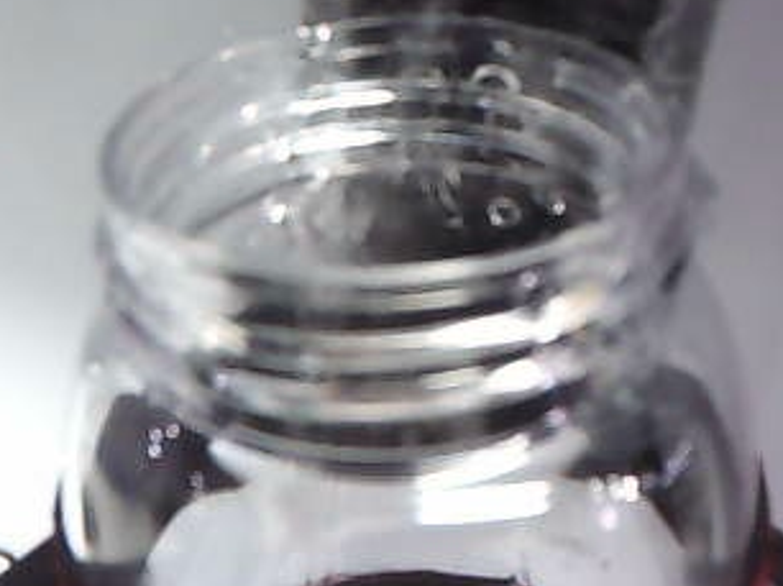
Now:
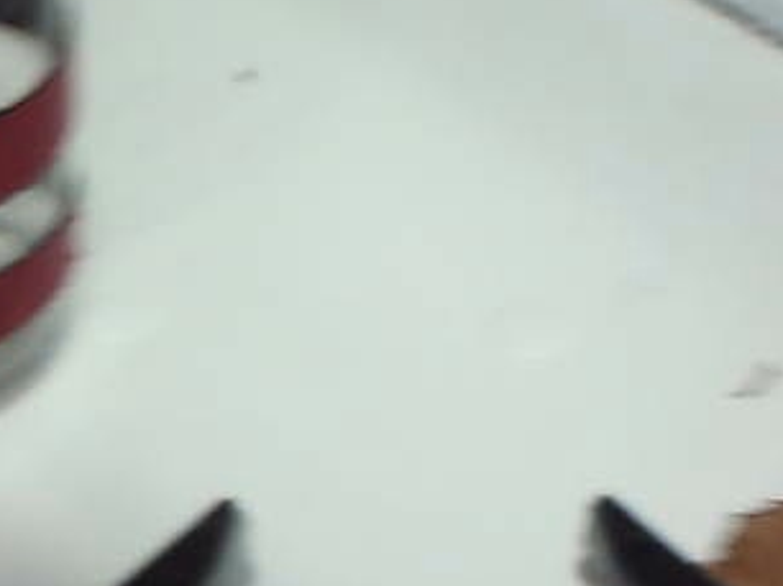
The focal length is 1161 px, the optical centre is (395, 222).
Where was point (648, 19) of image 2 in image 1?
out of view
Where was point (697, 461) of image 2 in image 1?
out of view
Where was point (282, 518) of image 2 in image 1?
out of view
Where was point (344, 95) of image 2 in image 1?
out of view
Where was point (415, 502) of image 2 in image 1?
out of view
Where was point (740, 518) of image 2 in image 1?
out of view
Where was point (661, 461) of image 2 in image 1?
out of view
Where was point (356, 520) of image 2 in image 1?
out of view
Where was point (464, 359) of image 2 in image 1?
out of view
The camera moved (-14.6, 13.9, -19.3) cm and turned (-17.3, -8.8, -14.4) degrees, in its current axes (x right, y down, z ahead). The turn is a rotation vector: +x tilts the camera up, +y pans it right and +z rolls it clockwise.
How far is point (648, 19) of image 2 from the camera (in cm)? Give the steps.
In image 1: out of view, so can't triangulate
Depth by eye ≈ 41.8 cm
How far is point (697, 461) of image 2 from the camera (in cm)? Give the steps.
In image 1: out of view, so can't triangulate
Depth by eye ≈ 29.9 cm
